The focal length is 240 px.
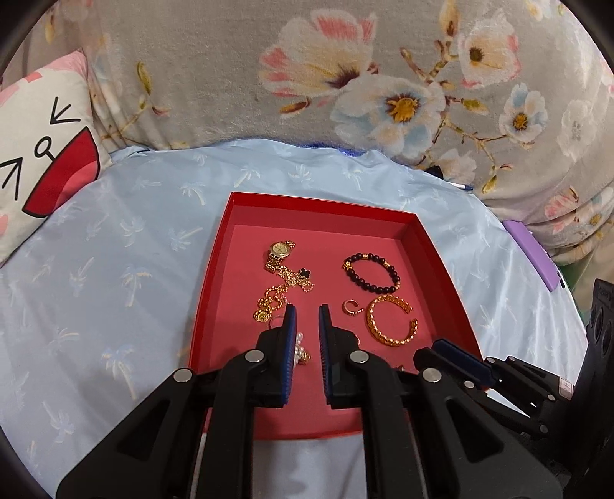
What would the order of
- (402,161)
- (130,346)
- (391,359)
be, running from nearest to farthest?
(130,346) < (391,359) < (402,161)

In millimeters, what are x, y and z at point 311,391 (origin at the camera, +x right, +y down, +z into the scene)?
(4, 117, 170)

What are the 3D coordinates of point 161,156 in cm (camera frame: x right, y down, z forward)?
(-27.0, -17.2, 35.2)

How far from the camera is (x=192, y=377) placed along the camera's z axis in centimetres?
6.5

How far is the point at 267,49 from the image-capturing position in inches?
10.55

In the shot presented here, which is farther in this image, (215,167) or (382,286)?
(215,167)

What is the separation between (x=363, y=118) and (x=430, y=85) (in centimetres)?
15.0

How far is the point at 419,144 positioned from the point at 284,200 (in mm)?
348

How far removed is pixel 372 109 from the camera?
366mm

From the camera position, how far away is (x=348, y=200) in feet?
1.145

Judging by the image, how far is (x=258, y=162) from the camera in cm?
36.4

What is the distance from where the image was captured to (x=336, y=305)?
235 millimetres

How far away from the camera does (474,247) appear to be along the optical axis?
0.352 metres

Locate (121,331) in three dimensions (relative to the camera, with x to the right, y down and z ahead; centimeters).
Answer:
(-17.6, 7.7, 16.2)

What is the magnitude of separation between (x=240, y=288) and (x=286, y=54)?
0.351 metres

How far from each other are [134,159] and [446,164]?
66.8 centimetres

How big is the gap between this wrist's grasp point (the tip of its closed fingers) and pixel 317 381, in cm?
9.0

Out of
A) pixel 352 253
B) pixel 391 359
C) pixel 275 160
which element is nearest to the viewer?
pixel 391 359

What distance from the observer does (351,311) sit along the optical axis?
9.13 inches

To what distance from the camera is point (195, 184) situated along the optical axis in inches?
12.43

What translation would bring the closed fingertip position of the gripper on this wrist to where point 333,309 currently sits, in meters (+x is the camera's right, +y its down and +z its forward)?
(0.027, 0.026, 0.101)

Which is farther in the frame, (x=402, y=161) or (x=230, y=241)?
(x=402, y=161)

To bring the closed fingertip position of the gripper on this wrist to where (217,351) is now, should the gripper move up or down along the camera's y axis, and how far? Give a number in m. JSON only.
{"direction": "down", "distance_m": 0.052}

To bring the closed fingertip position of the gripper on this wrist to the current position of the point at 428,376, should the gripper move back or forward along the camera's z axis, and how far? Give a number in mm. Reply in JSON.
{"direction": "back", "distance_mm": 68}

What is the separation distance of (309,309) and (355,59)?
37.7cm

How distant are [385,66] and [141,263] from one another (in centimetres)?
45.6
